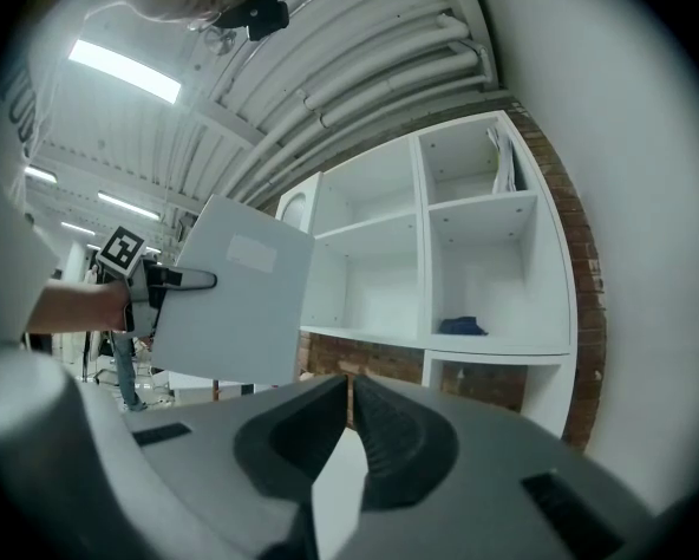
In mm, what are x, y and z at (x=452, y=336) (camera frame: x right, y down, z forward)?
(216, 116, 333)

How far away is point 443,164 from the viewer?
55.9 centimetres

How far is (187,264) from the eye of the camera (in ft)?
0.77

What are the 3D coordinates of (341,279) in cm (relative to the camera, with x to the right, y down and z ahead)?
(-3.4, -0.3, 77.9)

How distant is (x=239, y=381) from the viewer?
0.837 feet

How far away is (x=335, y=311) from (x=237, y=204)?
1.758 ft

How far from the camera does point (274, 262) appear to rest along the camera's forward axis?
13.33 inches

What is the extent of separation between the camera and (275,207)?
1670 mm

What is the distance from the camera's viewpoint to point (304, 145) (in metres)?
1.27

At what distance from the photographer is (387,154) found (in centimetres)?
57.2

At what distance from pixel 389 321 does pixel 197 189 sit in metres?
3.32

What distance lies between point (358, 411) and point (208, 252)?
1.071 ft

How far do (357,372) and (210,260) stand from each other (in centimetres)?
71.8

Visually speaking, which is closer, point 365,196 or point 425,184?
point 425,184

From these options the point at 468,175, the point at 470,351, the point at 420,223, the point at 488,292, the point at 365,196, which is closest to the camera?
the point at 470,351

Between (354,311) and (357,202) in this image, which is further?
(357,202)

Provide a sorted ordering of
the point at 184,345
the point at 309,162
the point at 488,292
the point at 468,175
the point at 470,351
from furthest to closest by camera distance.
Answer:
the point at 309,162, the point at 468,175, the point at 488,292, the point at 470,351, the point at 184,345

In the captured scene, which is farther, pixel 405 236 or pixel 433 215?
pixel 405 236

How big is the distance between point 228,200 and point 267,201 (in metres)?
1.88

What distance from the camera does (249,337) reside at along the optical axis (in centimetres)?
28.3

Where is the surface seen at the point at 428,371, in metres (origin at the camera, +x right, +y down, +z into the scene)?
(0.162, 0.187, 0.323)

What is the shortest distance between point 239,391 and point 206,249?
137.8 cm

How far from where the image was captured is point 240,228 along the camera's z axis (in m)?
0.30
